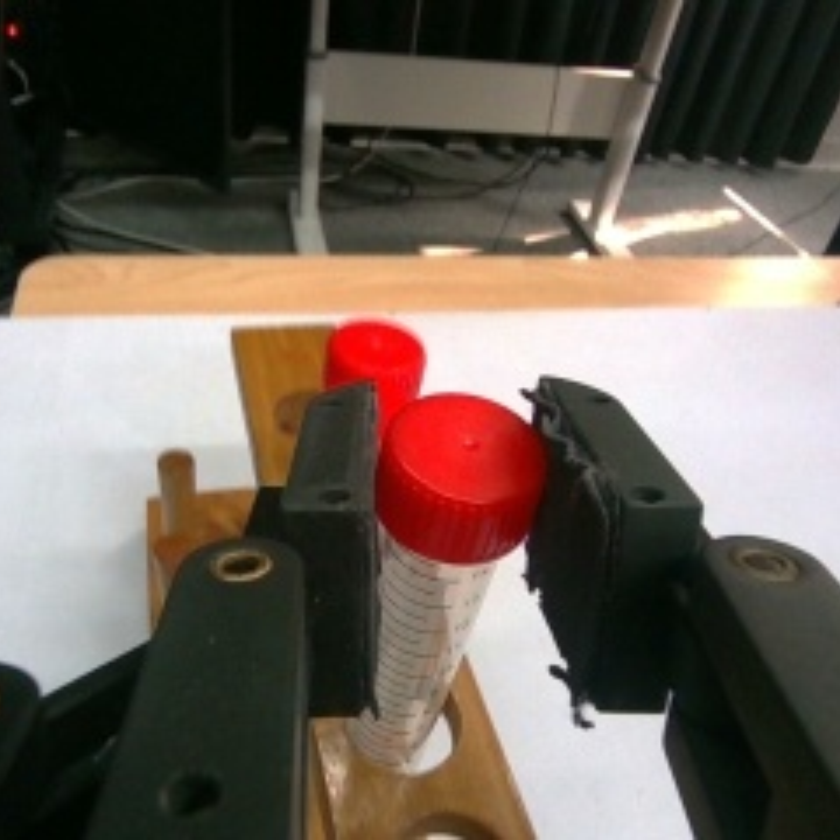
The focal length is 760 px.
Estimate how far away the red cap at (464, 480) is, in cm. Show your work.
Actual size ≈ 1.8 cm
Opposite edges: (380, 459), (536, 498)
Size in pixels = √((536 − 380)² + (498 − 459)²) = 161 px
Depth = focal length × actual size ÷ size in pixels = 760 × 1.8 ÷ 161 = 8.5 cm
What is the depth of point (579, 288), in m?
0.497
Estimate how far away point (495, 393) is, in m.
0.370
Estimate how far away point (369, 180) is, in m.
2.007
